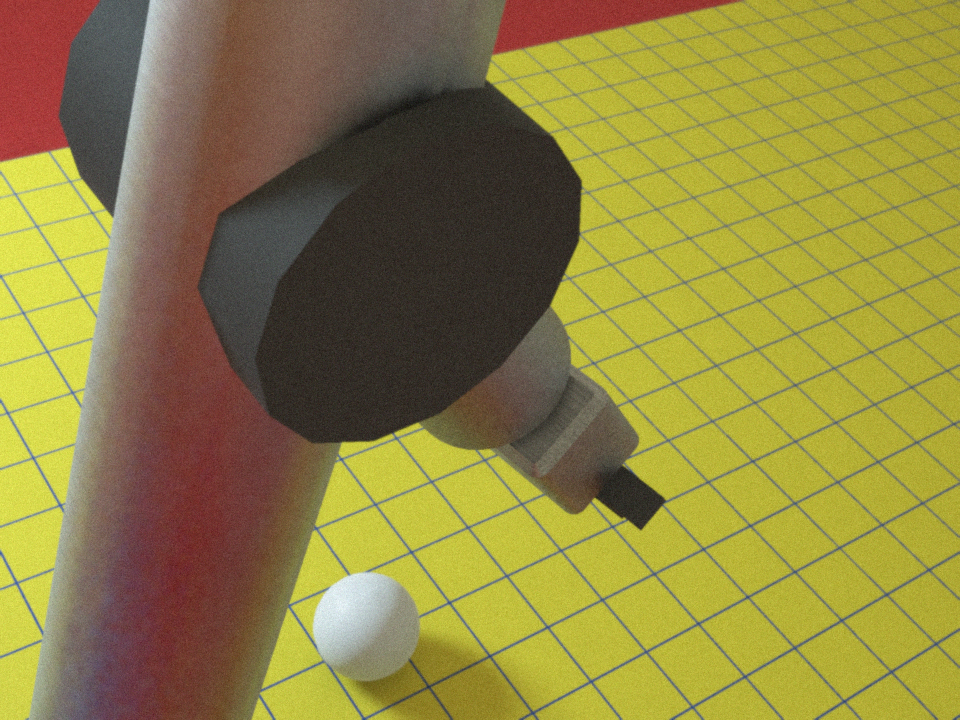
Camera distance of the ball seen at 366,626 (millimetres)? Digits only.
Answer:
866
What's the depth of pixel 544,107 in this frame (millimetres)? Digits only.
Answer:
1486
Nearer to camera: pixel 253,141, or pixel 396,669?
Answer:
pixel 253,141
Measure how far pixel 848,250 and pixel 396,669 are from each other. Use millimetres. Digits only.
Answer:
733
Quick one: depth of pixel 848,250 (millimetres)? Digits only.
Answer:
1380
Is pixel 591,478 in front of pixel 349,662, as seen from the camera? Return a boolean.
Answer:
true
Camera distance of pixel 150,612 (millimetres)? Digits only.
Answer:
418
